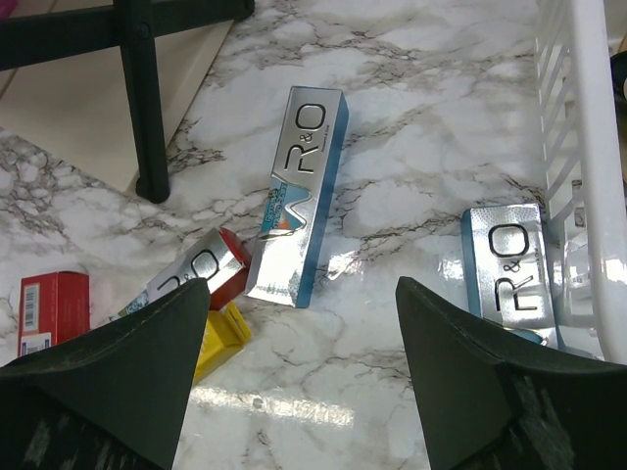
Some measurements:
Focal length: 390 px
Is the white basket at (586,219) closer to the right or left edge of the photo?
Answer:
Right
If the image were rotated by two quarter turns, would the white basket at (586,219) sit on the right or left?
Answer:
Left
